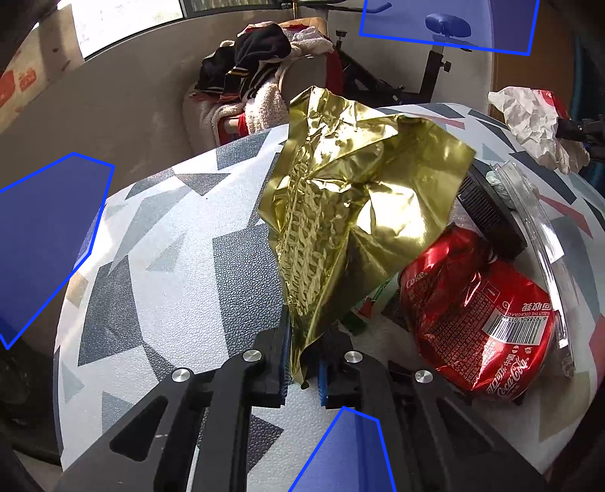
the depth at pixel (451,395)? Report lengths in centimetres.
around 5.3 cm
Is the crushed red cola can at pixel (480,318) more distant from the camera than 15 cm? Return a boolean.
false
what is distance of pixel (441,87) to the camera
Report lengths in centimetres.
around 80.7 cm
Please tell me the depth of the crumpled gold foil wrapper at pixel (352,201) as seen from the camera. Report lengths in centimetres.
around 7.2 cm
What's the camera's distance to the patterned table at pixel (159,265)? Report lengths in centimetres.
around 20.4 cm
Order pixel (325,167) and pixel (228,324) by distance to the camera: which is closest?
pixel (325,167)
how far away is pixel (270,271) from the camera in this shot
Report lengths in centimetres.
around 17.7 cm
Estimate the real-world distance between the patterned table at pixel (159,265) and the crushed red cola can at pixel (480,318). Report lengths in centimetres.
around 26.3 cm
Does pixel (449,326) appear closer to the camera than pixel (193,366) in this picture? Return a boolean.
true
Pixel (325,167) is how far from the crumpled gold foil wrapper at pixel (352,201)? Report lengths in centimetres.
around 1.7 cm
